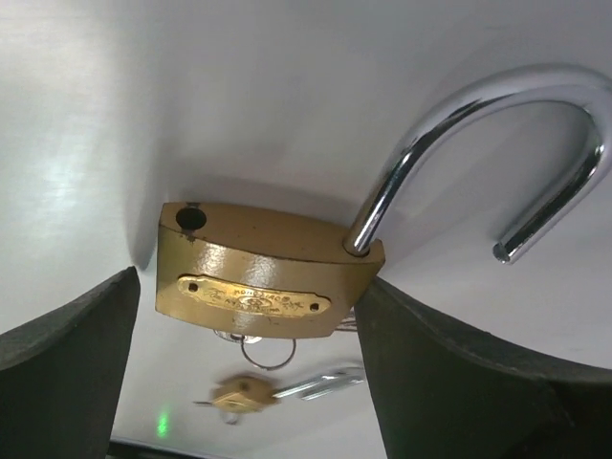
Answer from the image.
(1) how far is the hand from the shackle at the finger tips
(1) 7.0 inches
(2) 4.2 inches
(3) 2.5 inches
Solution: (2) 4.2 inches
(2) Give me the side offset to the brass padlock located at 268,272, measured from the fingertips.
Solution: right 0.3 inches
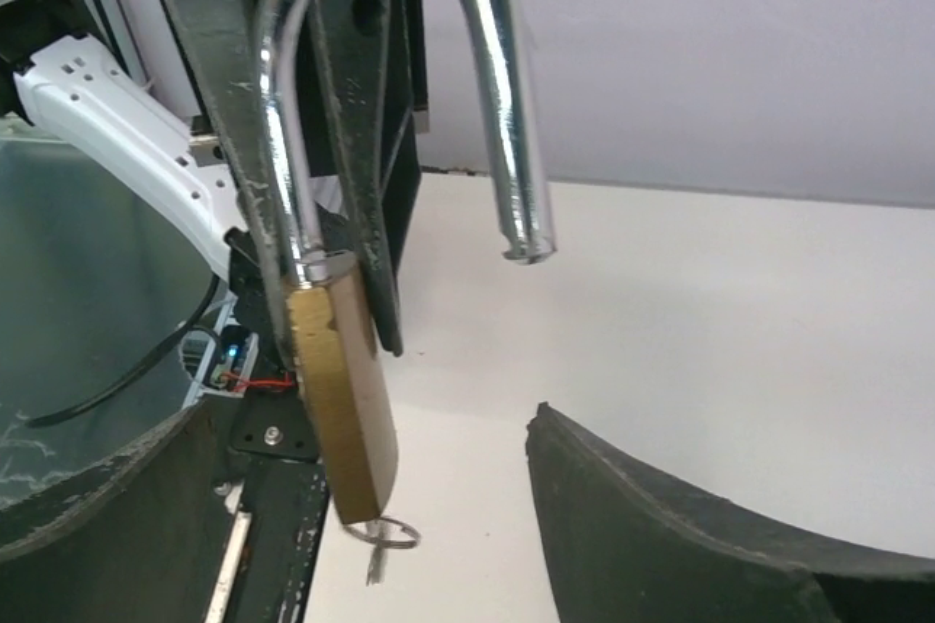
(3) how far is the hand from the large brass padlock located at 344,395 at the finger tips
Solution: 1.0 inches
